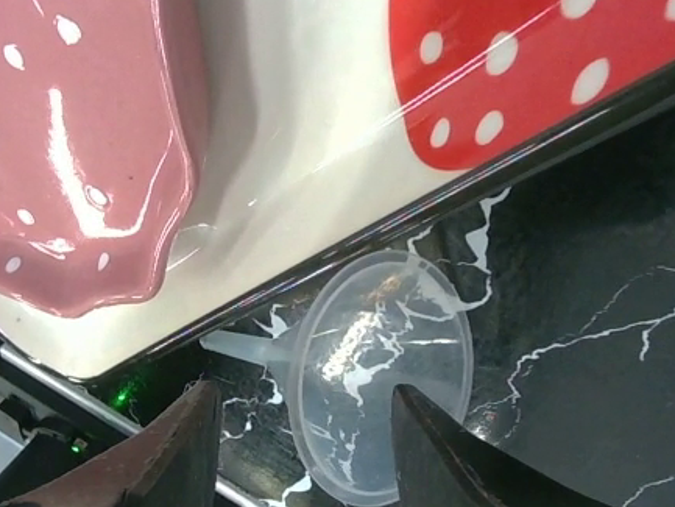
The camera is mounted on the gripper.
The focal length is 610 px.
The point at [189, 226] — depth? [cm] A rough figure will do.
19 centimetres
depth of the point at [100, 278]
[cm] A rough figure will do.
20 centimetres
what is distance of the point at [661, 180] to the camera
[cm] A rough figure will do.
13 centimetres
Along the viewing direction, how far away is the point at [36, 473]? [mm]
298 millimetres
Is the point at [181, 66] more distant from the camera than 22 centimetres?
no
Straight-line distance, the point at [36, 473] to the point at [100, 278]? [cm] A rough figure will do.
16 centimetres
